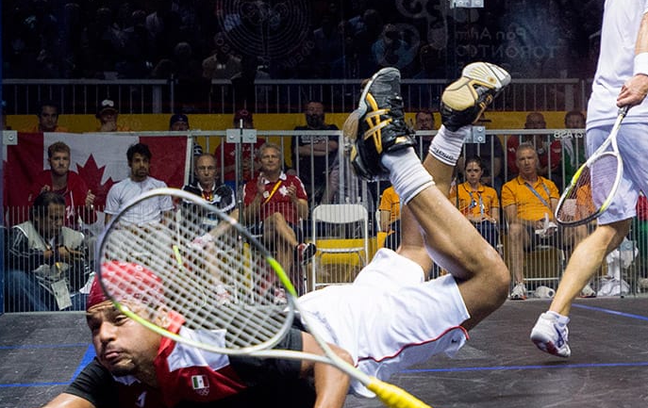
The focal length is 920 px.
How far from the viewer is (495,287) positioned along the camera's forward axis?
2.09 meters

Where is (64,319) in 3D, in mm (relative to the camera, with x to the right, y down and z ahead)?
(-1367, 612, 4808)

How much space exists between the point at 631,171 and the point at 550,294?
9.66ft

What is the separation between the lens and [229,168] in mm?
5783

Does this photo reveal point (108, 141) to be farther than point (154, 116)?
No

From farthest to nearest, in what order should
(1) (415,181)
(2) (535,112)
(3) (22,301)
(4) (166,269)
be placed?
(2) (535,112) > (3) (22,301) > (1) (415,181) > (4) (166,269)

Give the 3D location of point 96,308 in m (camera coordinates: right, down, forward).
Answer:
(-0.42, 0.19, 1.68)

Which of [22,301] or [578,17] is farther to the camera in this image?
[578,17]

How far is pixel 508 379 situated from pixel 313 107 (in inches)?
159

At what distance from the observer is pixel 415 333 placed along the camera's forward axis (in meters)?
2.06

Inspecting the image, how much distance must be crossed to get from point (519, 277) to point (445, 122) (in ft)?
11.8

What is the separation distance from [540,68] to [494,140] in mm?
1362

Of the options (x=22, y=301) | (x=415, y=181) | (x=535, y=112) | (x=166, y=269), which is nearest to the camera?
(x=166, y=269)

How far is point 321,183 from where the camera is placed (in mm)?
5846

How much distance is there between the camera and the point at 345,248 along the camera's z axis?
5570mm

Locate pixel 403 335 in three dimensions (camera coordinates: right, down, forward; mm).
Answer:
(175, 292, 2048)

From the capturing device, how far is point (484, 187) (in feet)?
19.3

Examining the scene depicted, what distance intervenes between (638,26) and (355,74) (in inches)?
168

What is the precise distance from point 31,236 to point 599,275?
3.47 metres

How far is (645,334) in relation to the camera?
362 centimetres

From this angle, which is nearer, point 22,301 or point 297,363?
point 297,363

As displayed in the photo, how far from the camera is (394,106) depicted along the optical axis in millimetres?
2033

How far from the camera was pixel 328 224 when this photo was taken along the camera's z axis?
221 inches
